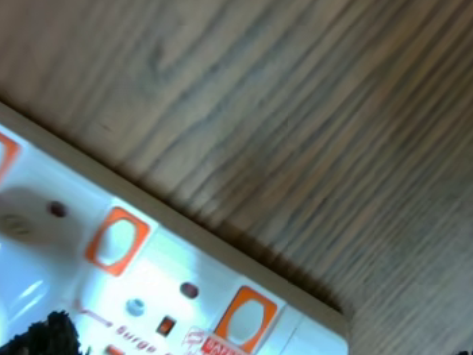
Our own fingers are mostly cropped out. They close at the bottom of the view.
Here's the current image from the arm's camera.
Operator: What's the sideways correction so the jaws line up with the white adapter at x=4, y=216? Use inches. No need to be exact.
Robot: left: 3
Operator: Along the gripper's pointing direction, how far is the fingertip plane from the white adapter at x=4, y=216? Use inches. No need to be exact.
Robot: 2
